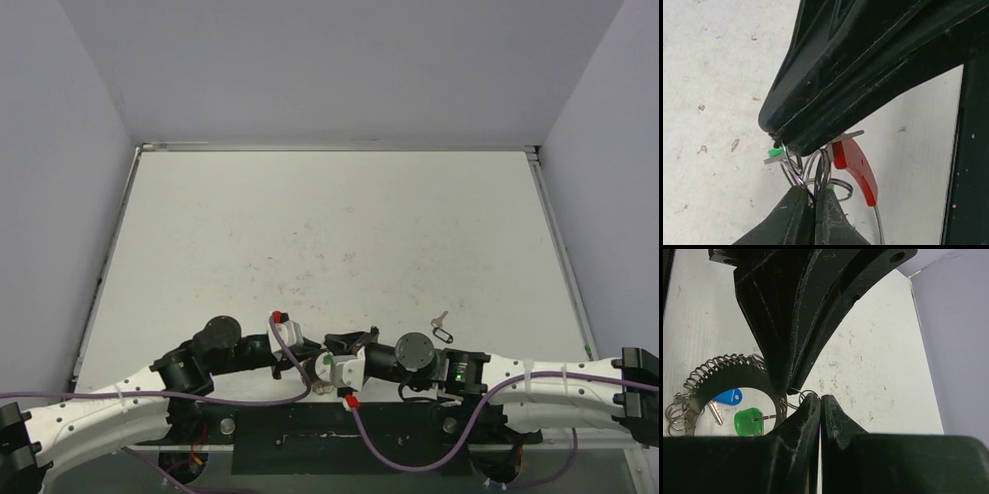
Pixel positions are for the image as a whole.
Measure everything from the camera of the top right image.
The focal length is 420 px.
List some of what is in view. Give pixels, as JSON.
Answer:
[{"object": "keyring", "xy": [857, 173]}]

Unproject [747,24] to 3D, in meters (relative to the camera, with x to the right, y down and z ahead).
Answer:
(-0.068, -0.085, 0.371)

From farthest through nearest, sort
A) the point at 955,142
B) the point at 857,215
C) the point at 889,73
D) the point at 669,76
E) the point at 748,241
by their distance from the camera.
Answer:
the point at 669,76 > the point at 955,142 > the point at 857,215 > the point at 889,73 > the point at 748,241

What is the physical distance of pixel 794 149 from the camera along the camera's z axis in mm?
131

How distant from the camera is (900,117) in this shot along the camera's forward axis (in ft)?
1.040

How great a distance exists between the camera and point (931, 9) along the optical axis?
105 mm

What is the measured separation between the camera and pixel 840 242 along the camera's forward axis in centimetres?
9.1

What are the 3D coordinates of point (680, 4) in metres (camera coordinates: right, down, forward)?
(-0.133, -0.107, 0.387)

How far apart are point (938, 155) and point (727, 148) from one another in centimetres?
15.4

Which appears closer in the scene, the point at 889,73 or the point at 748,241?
the point at 748,241

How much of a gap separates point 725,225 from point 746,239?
0.195 metres

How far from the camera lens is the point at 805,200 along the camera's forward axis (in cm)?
12.6

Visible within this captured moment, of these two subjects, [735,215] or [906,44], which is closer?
[906,44]

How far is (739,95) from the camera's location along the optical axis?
332mm

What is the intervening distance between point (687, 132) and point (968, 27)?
257 mm

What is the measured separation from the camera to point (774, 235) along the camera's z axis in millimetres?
95

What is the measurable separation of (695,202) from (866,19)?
22.4 centimetres

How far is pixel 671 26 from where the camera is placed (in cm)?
37.3
